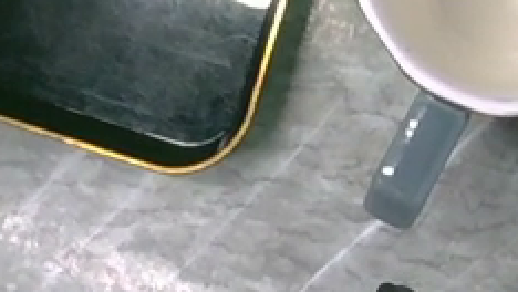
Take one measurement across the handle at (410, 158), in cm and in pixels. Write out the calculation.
True span ~ 1.4 cm
Edge pixels: (390, 148), (439, 174)
Span in pixels = sqrt((439 - 390)**2 + (174 - 148)**2) = 55 px
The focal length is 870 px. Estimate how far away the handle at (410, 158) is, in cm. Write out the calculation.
Depth = focal length * true span / span in pixels = 870 * 1.4 / 55 = 22.1 cm
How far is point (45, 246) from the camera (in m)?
0.365
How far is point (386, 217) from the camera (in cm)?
23.4
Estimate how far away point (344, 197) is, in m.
0.329
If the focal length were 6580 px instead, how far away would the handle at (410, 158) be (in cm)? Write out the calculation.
Depth = focal length * true span / span in pixels = 6580 * 1.4 / 55 = 167.5 cm
